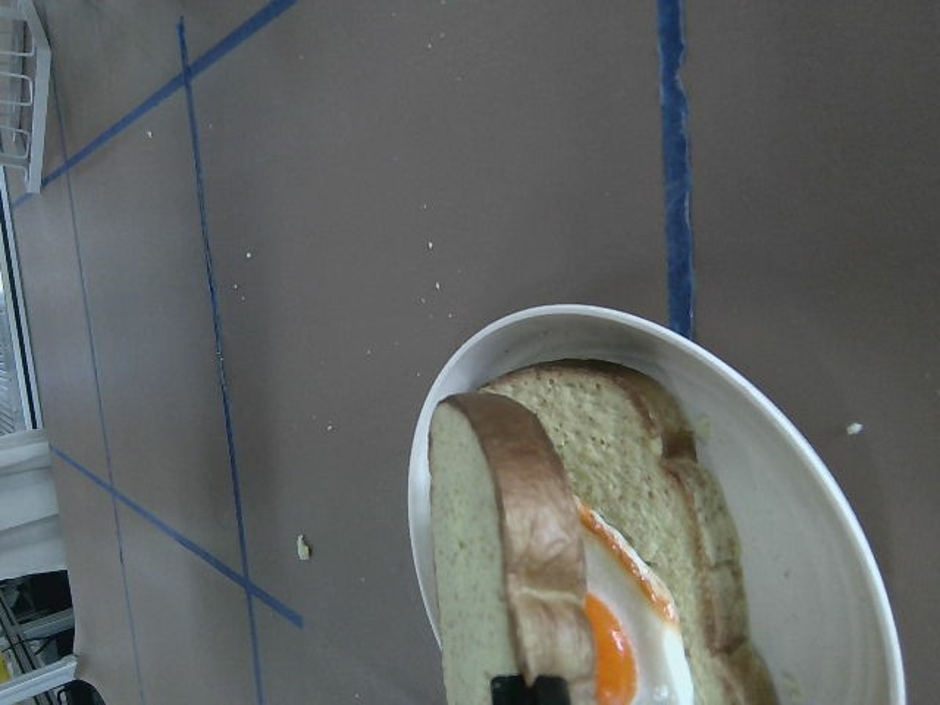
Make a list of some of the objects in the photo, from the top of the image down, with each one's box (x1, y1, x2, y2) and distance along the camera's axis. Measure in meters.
- white wire rack: [0, 0, 51, 192]; 0.824 m
- white bowl: [408, 306, 906, 705]; 0.197 m
- fried egg: [579, 502, 693, 705]; 0.216 m

